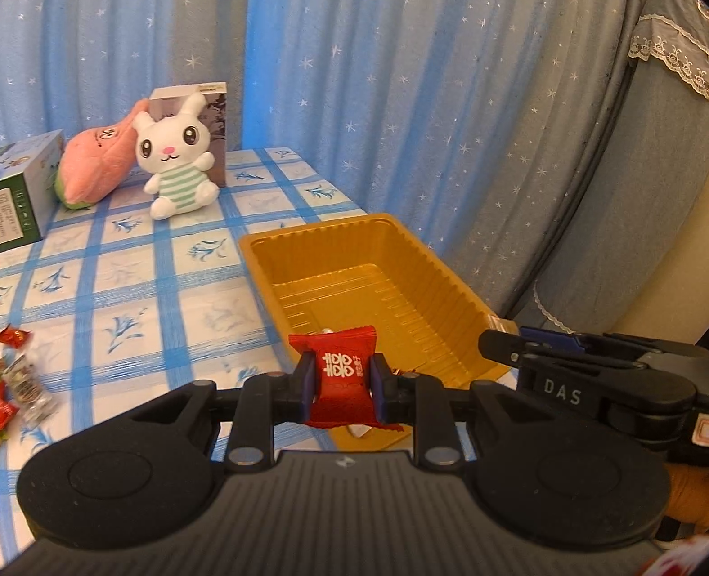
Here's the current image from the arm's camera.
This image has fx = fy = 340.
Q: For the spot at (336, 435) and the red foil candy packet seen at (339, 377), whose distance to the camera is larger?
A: spot at (336, 435)
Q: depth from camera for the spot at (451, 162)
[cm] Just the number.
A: 94.1
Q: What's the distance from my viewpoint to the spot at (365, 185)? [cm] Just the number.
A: 88.2
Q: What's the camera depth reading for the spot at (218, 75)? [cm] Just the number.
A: 57.6
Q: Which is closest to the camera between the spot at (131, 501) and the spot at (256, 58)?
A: spot at (131, 501)
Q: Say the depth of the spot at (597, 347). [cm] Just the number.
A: 17.0
